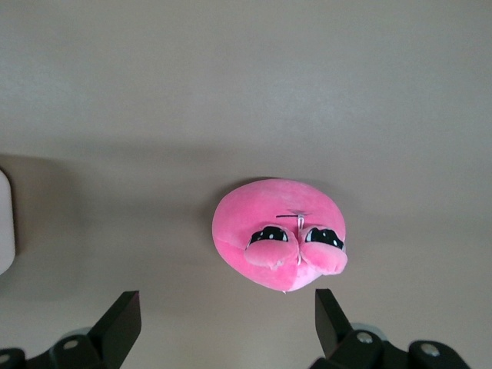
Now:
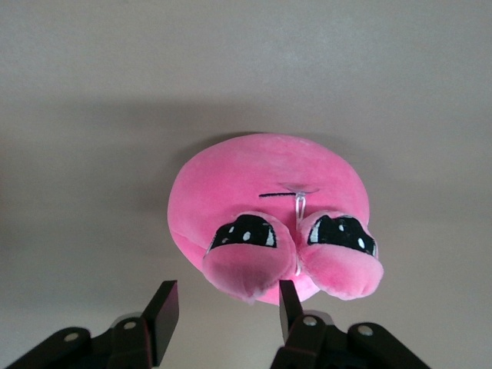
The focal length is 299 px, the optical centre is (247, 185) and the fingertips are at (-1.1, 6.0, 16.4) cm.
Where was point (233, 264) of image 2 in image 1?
[265, 249]
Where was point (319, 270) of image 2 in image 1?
[311, 256]
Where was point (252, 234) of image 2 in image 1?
[274, 235]
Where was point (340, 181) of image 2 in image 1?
[325, 209]
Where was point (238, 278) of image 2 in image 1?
[268, 255]
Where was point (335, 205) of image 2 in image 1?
[321, 223]
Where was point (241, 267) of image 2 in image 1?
[269, 250]
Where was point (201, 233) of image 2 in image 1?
[239, 239]
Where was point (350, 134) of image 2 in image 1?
[334, 180]
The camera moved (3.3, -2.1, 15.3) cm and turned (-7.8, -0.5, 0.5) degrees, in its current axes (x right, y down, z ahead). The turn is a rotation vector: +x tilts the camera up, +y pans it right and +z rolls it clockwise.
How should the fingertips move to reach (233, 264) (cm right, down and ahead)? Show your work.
In image 1: (265, 249)
Lens distortion: small
With the camera's turn undone = (265, 249) rotated by (7.8, 0.5, -0.5) degrees = (268, 207)
Shift in y = 207 - 264 = -57 px
Pixels from centre = 207 - 185 = 22 px
Depth = (focal length · move down - pixels from centre · move ahead) / shift = (299 · (-2.1) - 22 · 15.3) / (-57) = (-627.9 - 336.6) / (-57) = -964.5 / (-57) = 16.9 cm
Right of the camera = (x - centre x) · depth / focal length = (233 - 247) · 16.9 / 299 = -0.8 cm
Down from the camera = (y - centre y) · depth / focal length = (264 - 185) · 16.9 / 299 = 4.5 cm
From the fingertips = (right, down, depth) - fingertips = (-0.8, 4.5, 16.9) - (-1.1, 6.0, 16.4) = (0.3, -1.5, 0.5) cm
Between the fingers? maybe
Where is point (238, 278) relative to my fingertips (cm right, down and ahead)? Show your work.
In image 1: (268, 255)
Lens distortion: small
With the camera's turn undone = (268, 255) rotated by (7.8, 0.5, -0.5) degrees = (271, 213)
Shift in y = 213 - 278 = -65 px
Pixels from centre = 213 - 185 = 28 px
Depth = (focal length · move down - pixels from centre · move ahead) / shift = (299 · (-2.1) - 28 · 15.3) / (-65) = (-627.9 - 428.4) / (-65) = -1056.3 / (-65) = 16.3 cm
Right of the camera = (x - centre x) · depth / focal length = (238 - 247) · 16.3 / 299 = -0.5 cm
Down from the camera = (y - centre y) · depth / focal length = (278 - 185) · 16.3 / 299 = 5.1 cm
From the fingertips = (right, down, depth) - fingertips = (-0.5, 5.1, 16.3) - (-1.1, 6.0, 16.4) = (0.6, -0.9, -0.1) cm
Between the fingers? yes
